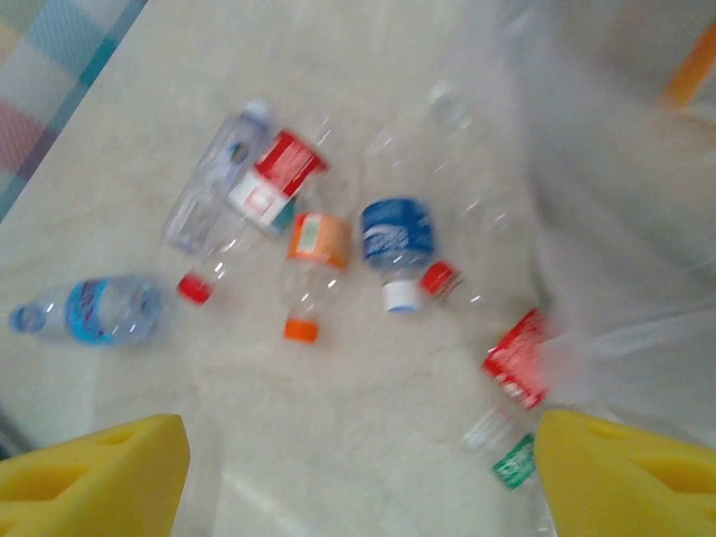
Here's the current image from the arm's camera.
A tray lid slides in from the camera's right side. Which is hidden first: the orange cap located at (302, 330) or the green label located at (516, 467)?
the green label

If the green label located at (516, 467) drifted to the left in the image, would it gain clearance from the orange label located at (321, 235)?
no

